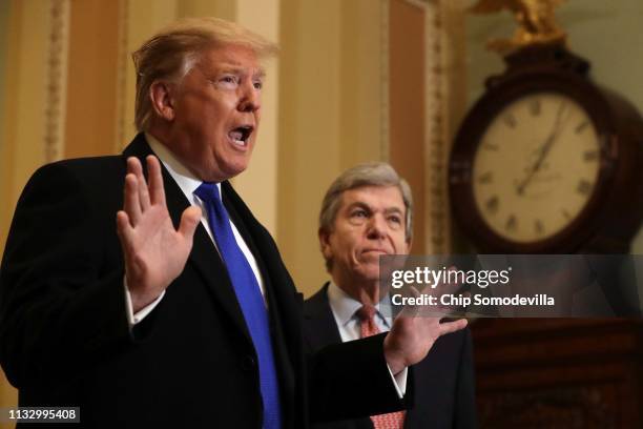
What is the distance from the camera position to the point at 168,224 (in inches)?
61.1

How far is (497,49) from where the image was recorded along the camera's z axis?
5203 mm

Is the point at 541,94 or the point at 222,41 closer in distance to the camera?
the point at 222,41

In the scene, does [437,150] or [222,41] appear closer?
[222,41]

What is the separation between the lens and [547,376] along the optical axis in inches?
174

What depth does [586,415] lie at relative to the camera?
428 centimetres

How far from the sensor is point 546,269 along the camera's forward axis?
1.90m

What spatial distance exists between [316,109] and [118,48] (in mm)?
1005

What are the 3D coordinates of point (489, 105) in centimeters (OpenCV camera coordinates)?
(83, -54, 517)

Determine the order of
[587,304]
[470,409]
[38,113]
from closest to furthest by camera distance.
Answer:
[587,304] → [470,409] → [38,113]

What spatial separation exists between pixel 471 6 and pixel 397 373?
3796mm

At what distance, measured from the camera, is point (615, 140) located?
15.1ft

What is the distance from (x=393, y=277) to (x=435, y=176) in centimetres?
349

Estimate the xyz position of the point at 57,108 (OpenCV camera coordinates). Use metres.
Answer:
(-1.07, -0.43, 4.22)

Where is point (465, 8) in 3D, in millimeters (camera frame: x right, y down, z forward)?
(780, -1109, 5613)

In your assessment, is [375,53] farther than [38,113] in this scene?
Yes

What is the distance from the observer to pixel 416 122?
5445mm

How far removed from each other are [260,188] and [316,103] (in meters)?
0.93

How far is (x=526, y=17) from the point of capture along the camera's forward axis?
5047 millimetres

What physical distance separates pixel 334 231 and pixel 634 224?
84.0 inches

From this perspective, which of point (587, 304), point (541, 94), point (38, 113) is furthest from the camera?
point (541, 94)

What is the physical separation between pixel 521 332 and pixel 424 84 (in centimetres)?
162

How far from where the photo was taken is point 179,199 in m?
1.91
